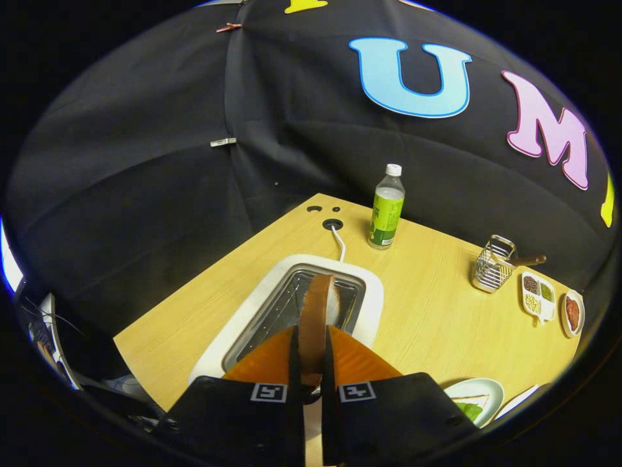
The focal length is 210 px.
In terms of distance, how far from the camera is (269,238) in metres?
0.53

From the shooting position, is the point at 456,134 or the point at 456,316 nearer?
the point at 456,316

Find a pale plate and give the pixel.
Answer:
[492,388]

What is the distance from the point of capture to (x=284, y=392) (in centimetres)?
5.9

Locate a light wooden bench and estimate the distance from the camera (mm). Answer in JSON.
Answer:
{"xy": [444, 311], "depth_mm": 312}

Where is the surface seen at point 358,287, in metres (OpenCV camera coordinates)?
(0.044, 0.057, 0.187)

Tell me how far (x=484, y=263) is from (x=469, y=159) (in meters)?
0.29

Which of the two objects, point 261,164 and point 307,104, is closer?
point 307,104

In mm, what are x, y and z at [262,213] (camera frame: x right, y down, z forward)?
(-203, -96, 876)

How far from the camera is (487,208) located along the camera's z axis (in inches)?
16.86

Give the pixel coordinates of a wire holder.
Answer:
(492,264)

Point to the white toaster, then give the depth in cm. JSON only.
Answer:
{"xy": [369, 292], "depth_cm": 17.8}

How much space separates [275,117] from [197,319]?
719 millimetres

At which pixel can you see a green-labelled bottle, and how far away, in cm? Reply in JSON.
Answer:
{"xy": [387, 208], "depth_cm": 40.5}

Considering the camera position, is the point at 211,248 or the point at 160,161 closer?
the point at 160,161

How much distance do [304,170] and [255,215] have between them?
11.92 inches

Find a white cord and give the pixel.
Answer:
(340, 242)

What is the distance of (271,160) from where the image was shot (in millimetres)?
746

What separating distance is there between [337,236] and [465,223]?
38.4 cm

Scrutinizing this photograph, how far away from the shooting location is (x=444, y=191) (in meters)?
0.49

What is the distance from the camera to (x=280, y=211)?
0.87 meters

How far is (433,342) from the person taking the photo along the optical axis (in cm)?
26.2

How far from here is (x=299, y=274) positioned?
0.20 metres
